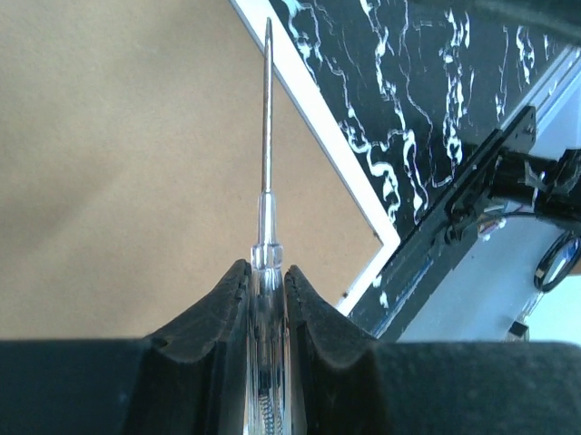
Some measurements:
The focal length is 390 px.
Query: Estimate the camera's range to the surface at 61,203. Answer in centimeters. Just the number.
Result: 18.5
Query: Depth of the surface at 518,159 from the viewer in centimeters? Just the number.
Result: 48.2
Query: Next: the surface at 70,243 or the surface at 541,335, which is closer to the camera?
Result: surface at 70,243
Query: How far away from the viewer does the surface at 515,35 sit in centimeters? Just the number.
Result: 45.0
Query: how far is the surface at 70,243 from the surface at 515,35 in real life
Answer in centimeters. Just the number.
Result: 49.6
